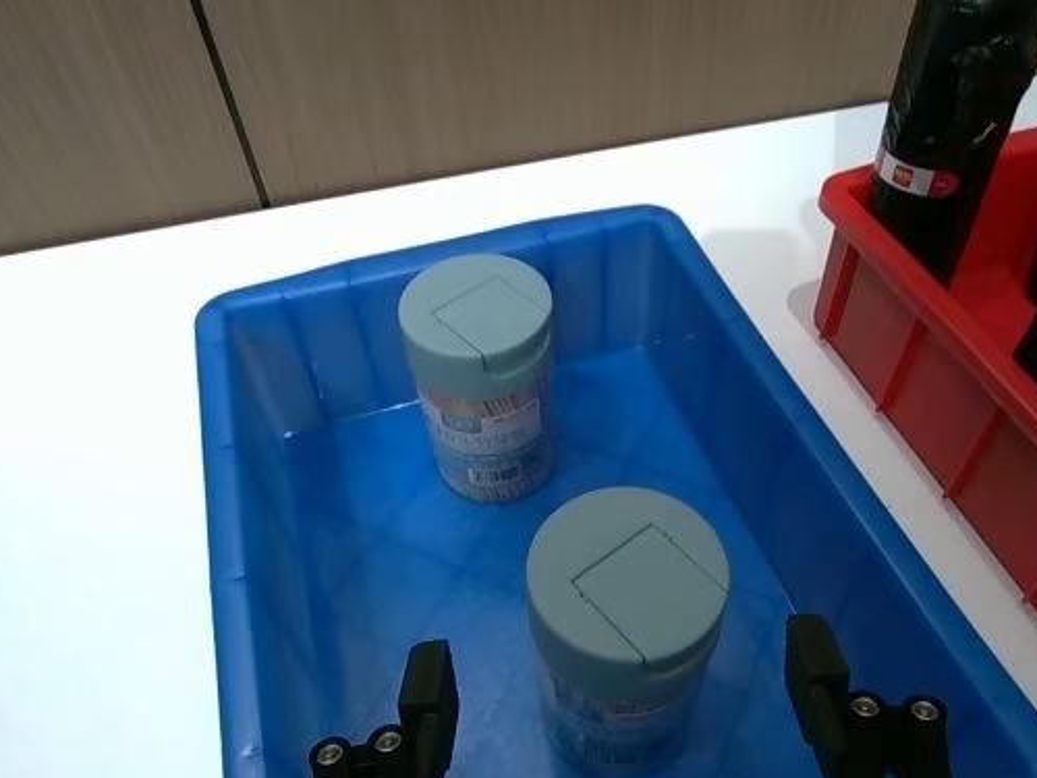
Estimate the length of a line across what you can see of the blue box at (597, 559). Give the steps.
Physical size ≈ 17.6 cm
Opposite edges: (211, 583), (905, 540)
Apparent size = √((905 - 211)² + (583 - 540)²) = 695 px
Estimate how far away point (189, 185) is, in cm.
41.1
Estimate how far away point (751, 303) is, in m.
0.386
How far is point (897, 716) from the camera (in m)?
0.150
